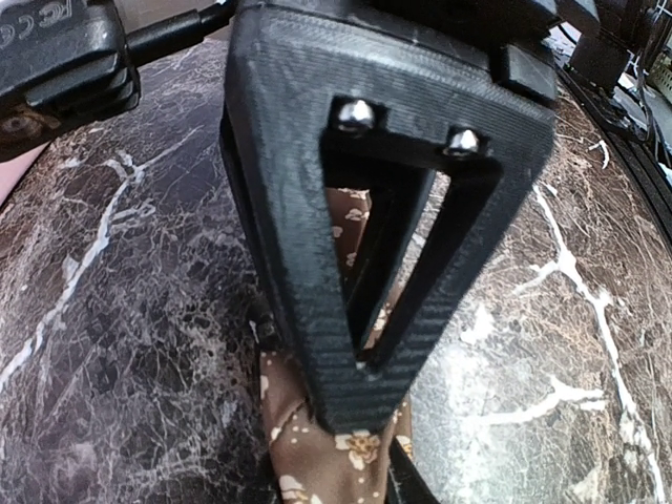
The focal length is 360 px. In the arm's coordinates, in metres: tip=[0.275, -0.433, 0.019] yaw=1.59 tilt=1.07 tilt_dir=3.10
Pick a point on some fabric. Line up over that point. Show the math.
Fabric: at (322, 467)
Spot straight below the gripper: (335, 444)
Offset right in the image ≈ -0.006 m
Offset up in the image ≈ -0.009 m
Image right, in the arm's axes = (cos(yaw), sin(yaw)) = (cos(1.59), sin(1.59)) = (-0.019, 1.000)
Image up, in the arm's axes = (-sin(yaw), cos(yaw)) = (-1.000, -0.019)
Move = offset right × image right + offset up × image up = -0.006 × (-0.019, 1.000) + (-0.009) × (-1.000, -0.019) = (0.009, -0.006) m
New position = tip + move = (0.275, -0.433) + (0.009, -0.006) = (0.284, -0.439) m
Distance to move = √(0.009² + (-0.006)²) = 0.011 m
Already lined up (within 0.02 m)? 0.011 < 0.02, so yes
